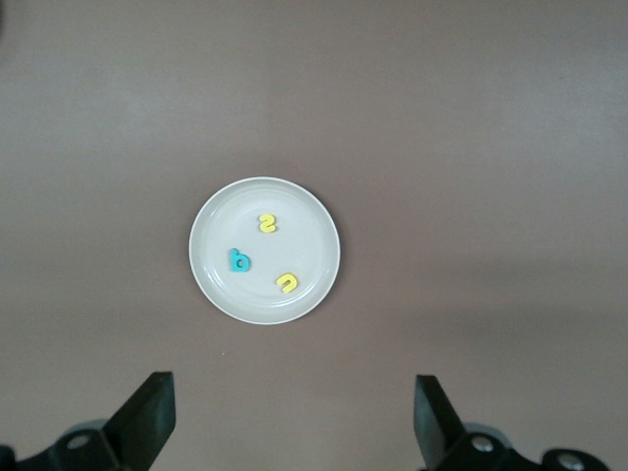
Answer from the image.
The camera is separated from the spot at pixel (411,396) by five hundred ninety millimetres.
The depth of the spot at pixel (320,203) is five hundred twenty-six millimetres.
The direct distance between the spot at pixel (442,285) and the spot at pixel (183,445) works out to four hundred fifty-four millimetres.
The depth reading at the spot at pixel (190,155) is five hundred forty-eight millimetres.
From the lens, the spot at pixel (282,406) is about six hundred two millimetres away.
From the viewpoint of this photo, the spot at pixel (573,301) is five hundred fifty-seven millimetres away.
